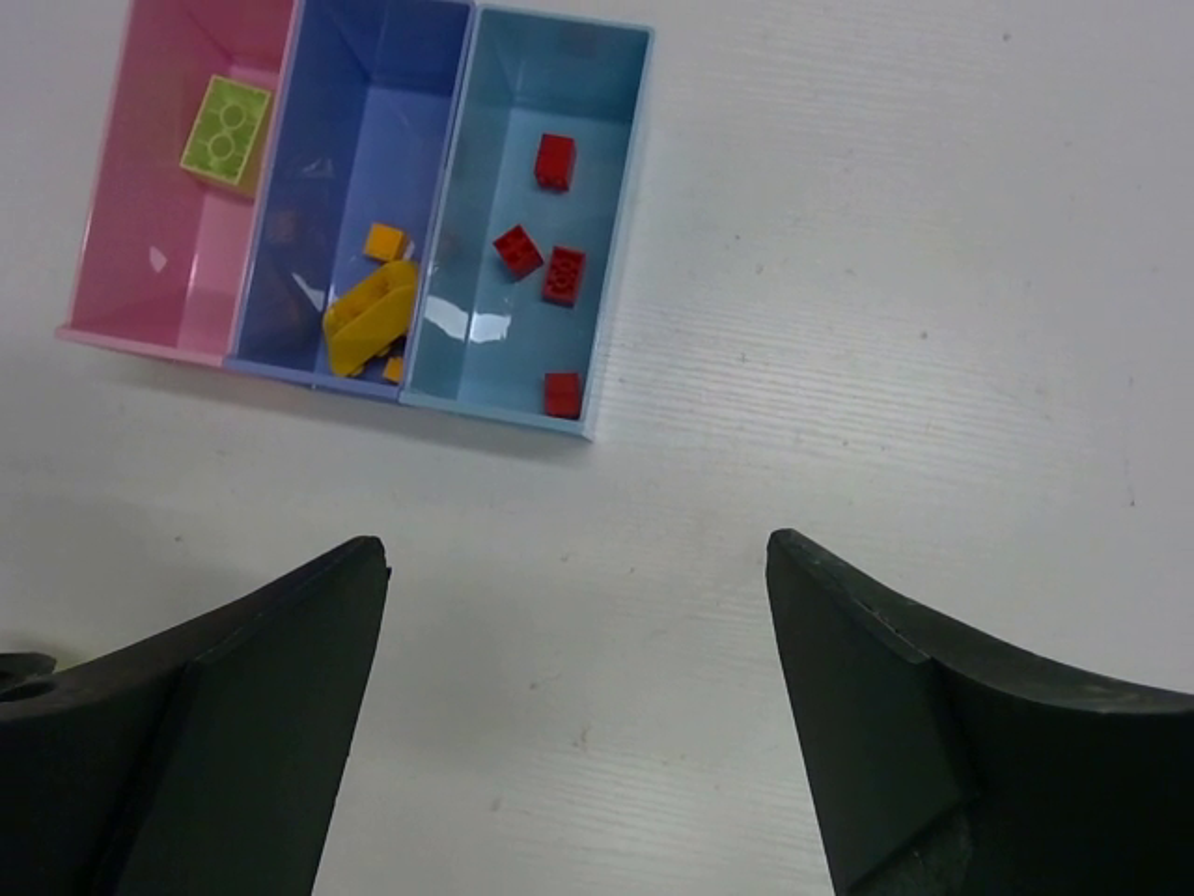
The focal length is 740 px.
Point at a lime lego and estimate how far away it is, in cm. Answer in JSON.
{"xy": [230, 131], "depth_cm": 35.2}
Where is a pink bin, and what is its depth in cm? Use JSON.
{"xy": [161, 271], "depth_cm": 35.2}
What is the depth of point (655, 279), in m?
0.361
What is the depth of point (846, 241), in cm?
35.7
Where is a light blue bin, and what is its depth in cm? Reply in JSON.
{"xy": [569, 84], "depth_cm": 34.3}
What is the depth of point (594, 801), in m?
0.351
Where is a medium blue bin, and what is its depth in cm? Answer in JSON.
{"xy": [353, 112], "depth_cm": 35.9}
